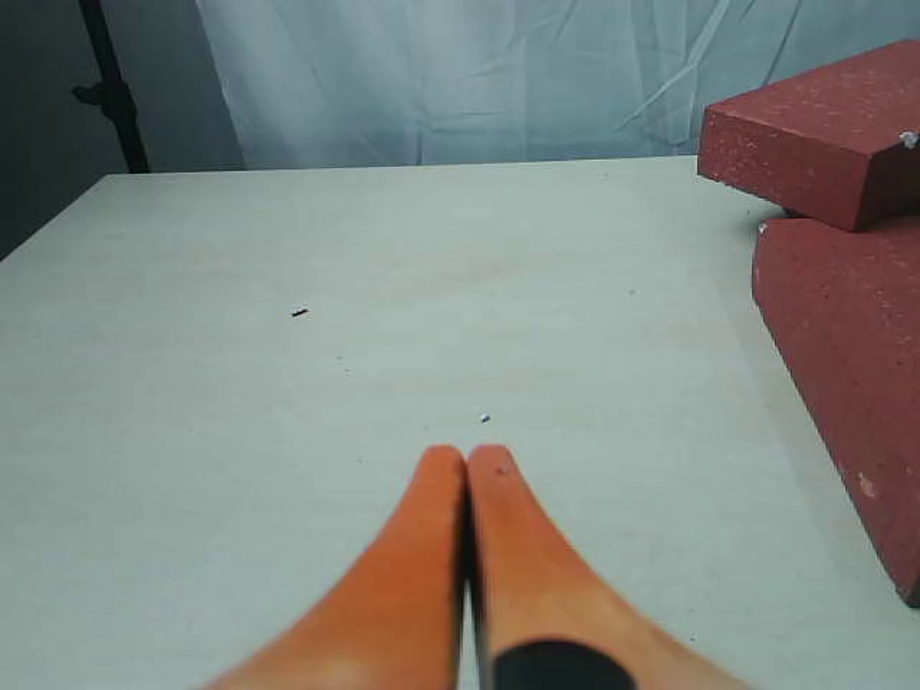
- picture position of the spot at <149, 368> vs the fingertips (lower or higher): higher
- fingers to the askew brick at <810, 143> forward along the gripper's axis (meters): 0.337
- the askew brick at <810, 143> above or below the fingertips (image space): above
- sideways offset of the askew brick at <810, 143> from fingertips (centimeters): right 21.0
